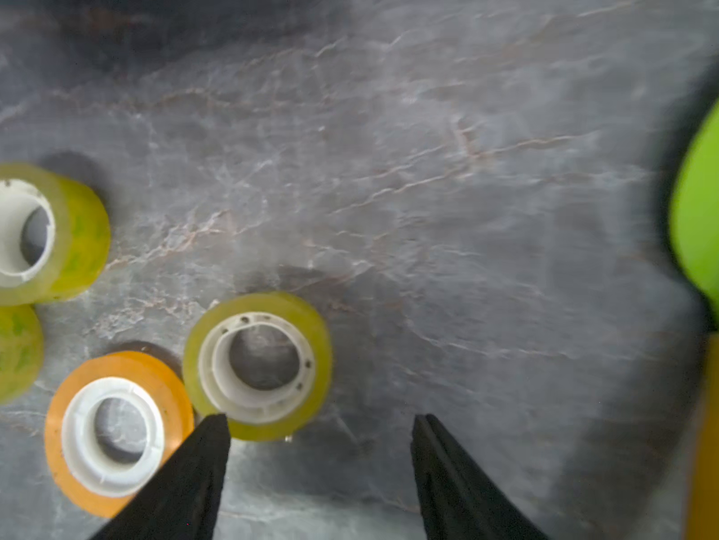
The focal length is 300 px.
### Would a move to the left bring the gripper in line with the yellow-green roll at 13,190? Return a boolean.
True

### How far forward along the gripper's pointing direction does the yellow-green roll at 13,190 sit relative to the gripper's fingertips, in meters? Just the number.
0.05

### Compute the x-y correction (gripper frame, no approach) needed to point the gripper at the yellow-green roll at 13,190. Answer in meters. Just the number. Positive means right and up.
[-0.11, 0.06]

